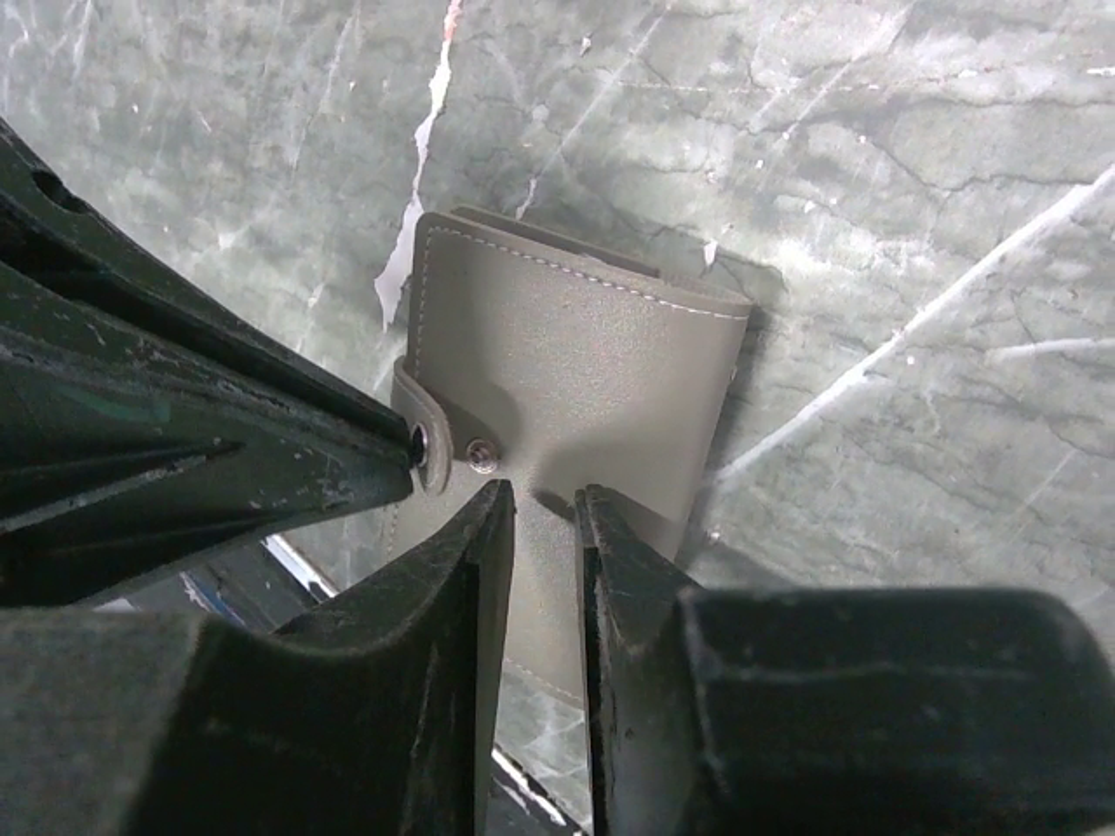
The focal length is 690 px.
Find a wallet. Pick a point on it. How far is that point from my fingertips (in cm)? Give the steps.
Where the fingertips would meet: pixel (556, 490), depth ≈ 14.9 cm
Wallet: pixel (563, 370), depth ≈ 14.2 cm
Ahead = object depth − fingertip depth = 14.2 − 14.9 = -0.7 cm
Right of the fingertips ≈ 0.2 cm
Down from the fingertips ≈ -2.6 cm
Distance = √(ahead² + right² + down²) = √((-0.7)² + 0.2² + (-2.6)²) = 2.7 cm
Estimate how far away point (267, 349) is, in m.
0.136
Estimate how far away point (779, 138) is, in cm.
12.6
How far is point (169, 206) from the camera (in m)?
0.255
